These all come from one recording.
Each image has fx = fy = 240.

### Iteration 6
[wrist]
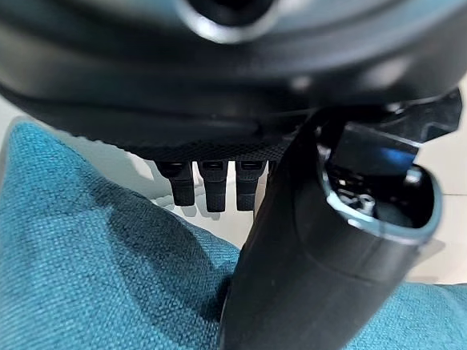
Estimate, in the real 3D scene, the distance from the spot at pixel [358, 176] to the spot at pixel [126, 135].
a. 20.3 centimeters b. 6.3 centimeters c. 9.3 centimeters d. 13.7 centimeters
b

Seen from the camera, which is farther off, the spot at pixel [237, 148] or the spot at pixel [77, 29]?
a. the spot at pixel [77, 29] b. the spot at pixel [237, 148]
b

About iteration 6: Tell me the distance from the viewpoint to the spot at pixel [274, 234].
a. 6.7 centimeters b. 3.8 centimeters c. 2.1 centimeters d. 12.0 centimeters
a


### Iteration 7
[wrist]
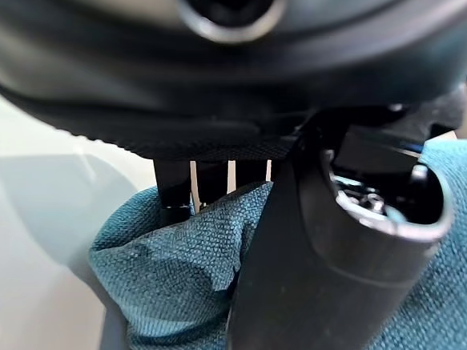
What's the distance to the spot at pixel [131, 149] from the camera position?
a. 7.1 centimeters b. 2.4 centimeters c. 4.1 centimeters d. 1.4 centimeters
a

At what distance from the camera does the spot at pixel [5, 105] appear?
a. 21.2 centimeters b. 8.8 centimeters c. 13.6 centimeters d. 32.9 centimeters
c

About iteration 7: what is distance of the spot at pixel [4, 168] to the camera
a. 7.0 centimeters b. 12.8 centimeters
b

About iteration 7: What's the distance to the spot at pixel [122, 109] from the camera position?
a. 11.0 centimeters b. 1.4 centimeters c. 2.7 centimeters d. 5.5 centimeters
d

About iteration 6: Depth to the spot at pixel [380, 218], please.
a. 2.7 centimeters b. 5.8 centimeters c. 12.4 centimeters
b

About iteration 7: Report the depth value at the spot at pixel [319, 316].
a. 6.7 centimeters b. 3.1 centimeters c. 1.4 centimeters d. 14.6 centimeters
a

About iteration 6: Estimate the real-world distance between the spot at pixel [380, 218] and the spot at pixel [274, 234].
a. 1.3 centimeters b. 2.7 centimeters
b

